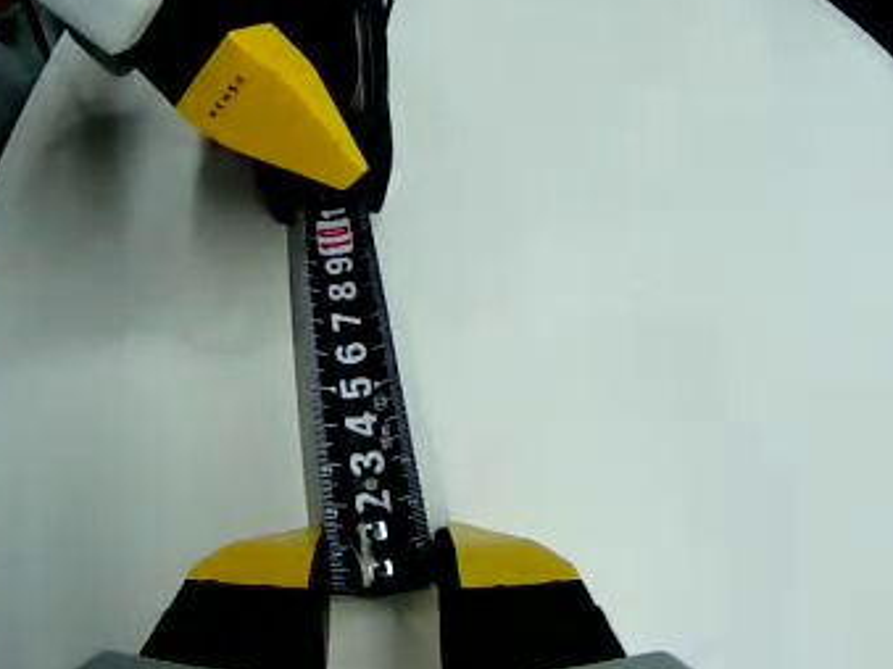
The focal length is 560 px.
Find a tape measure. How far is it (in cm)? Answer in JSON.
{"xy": [359, 449], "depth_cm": 12.6}
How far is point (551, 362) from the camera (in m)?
0.150
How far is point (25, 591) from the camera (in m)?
0.114
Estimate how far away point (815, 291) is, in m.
0.157
